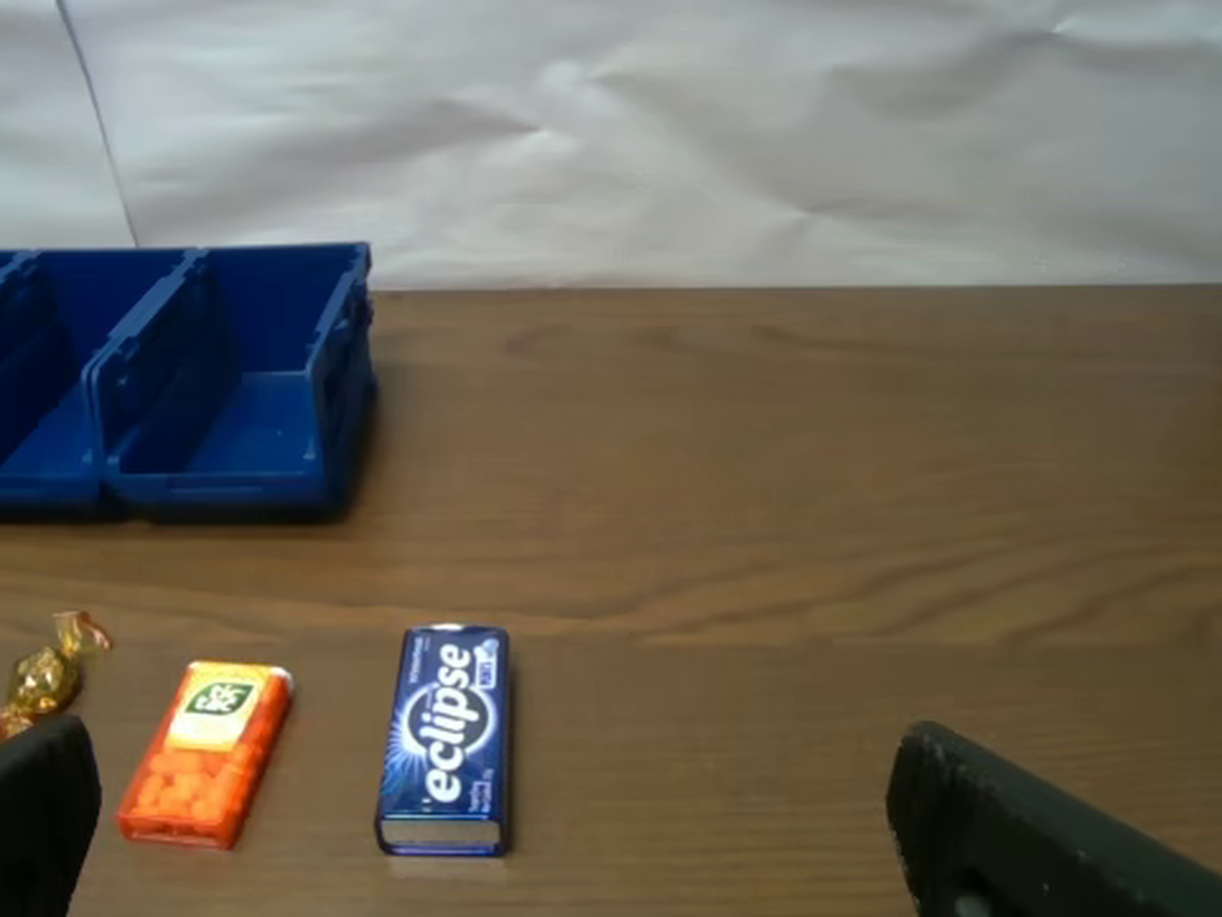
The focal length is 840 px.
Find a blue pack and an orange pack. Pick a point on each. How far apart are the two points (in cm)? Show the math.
Blue pack: at (441, 806), depth ≈ 24.9 cm
Orange pack: at (192, 788), depth ≈ 26.4 cm
Gap across the image ≈ 8.0 cm
Depth gap = 26.4 - 24.9 = 1.5 cm
Straight-line distance = √(gap across the image² + depth gap²) = √(8.0² + 1.5²) = 8.1 cm
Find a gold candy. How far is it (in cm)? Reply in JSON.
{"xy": [44, 678], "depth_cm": 30.7}
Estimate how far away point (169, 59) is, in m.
0.526
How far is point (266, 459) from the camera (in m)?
0.434
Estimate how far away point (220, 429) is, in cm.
45.9
